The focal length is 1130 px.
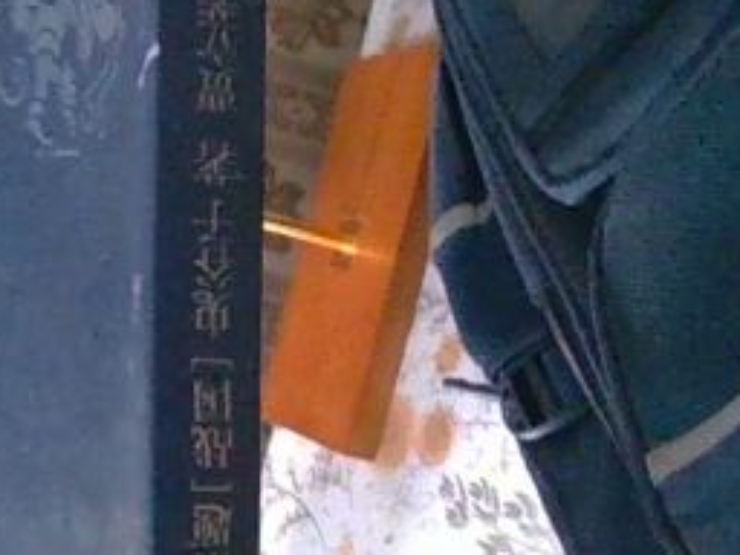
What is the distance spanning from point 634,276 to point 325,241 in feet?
0.954

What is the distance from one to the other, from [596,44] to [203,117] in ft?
1.148

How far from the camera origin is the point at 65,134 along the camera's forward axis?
9.4 cm

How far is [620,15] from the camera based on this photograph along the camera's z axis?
403 mm

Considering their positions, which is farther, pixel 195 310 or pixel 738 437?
pixel 738 437

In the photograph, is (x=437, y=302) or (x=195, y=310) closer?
(x=195, y=310)

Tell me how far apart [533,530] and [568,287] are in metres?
0.106

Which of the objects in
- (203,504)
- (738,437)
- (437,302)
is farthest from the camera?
(437,302)

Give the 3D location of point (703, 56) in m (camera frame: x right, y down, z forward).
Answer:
(0.097, -0.064, 0.363)

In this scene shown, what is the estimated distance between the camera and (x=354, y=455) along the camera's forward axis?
1.865 feet

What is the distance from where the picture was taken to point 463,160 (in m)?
0.491

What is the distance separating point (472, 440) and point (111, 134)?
0.426 m

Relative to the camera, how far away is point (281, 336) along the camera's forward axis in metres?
0.661

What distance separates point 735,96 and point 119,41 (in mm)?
275

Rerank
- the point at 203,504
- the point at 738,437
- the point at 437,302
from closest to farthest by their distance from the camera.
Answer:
the point at 203,504, the point at 738,437, the point at 437,302

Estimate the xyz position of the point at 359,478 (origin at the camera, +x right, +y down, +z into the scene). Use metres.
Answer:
(-0.006, 0.102, 0.575)

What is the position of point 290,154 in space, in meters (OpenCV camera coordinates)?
(-0.055, -0.081, 0.769)

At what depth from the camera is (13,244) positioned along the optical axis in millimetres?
105

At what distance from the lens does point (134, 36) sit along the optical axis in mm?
80

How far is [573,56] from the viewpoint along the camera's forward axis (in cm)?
41.9

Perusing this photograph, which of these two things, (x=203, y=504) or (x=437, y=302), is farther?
(x=437, y=302)

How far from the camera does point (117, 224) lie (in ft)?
0.286

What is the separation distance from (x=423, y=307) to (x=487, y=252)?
11.0 cm
